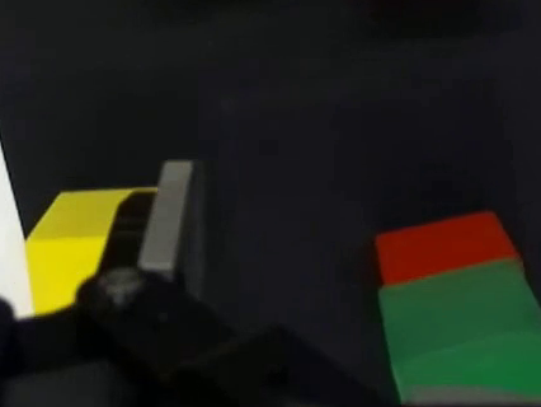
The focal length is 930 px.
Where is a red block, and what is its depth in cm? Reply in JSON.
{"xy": [428, 249], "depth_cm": 35.4}
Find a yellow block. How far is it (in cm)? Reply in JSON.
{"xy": [67, 237], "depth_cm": 33.5}
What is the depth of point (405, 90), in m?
0.366
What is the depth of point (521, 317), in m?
0.289
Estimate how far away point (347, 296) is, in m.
0.388
